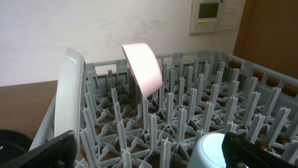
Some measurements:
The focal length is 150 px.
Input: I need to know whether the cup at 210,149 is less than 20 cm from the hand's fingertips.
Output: yes
